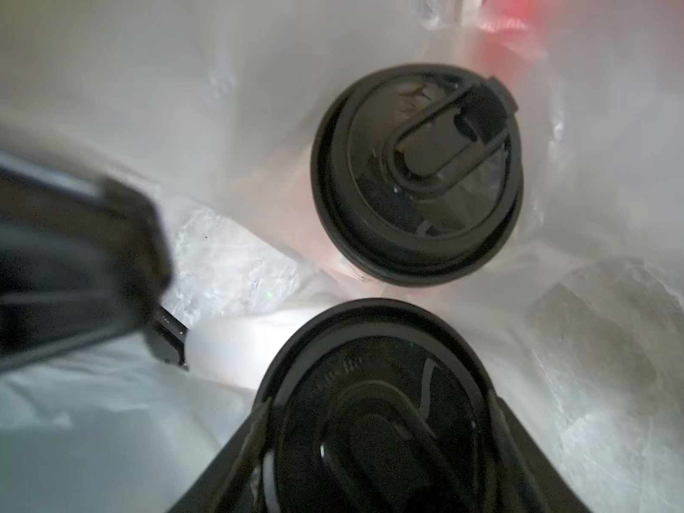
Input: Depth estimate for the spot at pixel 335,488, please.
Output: ~8.3 centimetres
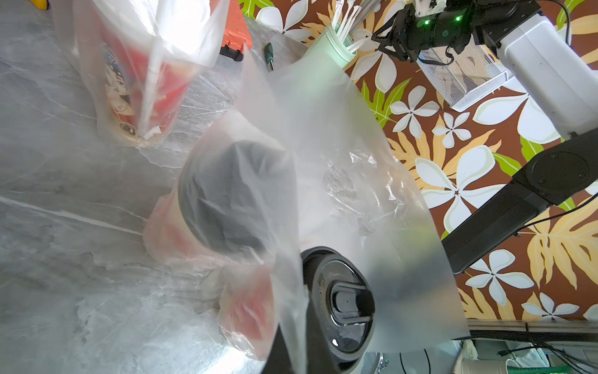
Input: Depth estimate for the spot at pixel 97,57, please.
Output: ~18.7 centimetres
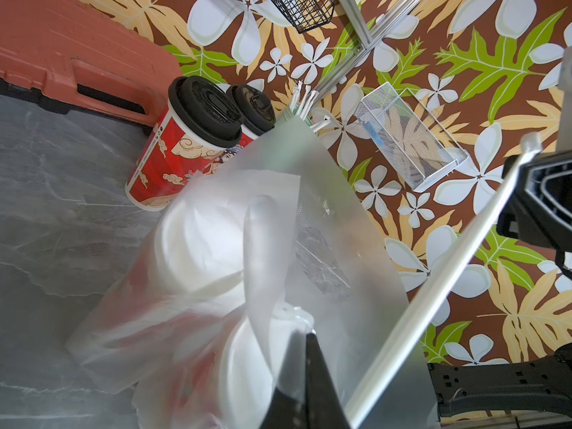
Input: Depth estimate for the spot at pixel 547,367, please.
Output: ~34.6 centimetres
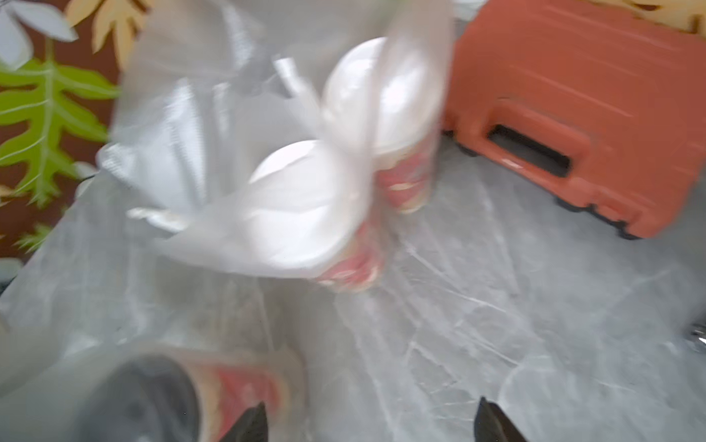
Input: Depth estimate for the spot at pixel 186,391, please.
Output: ~22.5 centimetres
